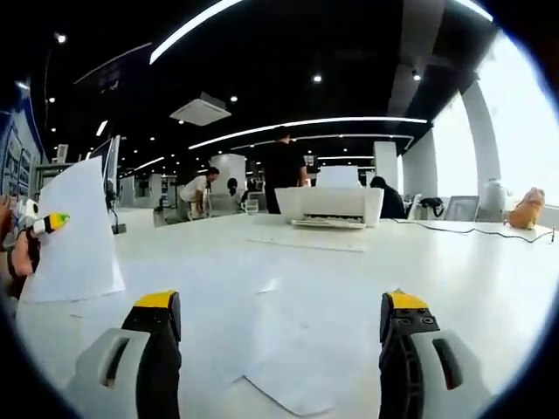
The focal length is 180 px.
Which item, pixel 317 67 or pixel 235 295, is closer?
pixel 235 295

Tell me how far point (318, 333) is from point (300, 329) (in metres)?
0.02

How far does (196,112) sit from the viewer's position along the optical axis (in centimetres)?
276.8

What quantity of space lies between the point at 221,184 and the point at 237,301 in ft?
20.55

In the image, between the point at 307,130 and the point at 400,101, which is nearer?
the point at 400,101

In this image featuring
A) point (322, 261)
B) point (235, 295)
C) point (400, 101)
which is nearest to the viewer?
point (235, 295)

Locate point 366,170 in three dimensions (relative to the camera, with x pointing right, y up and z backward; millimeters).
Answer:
(2660, 1280, -5137)

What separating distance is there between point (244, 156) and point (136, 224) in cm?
511.7

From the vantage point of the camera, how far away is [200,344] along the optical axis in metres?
0.11

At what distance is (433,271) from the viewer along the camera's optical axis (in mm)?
215

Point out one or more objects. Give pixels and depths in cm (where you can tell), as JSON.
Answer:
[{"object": "white printer", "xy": [330, 206], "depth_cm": 69.0}, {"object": "white counter", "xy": [454, 262]}]

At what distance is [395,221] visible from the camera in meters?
0.76

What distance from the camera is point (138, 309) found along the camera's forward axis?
64 millimetres

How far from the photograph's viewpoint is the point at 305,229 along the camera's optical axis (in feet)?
2.09

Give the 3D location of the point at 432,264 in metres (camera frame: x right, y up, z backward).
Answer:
(0.278, -0.096, -0.239)

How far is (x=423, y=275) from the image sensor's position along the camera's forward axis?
211 millimetres

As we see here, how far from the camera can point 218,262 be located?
31.5 cm

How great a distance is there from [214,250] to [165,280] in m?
0.17
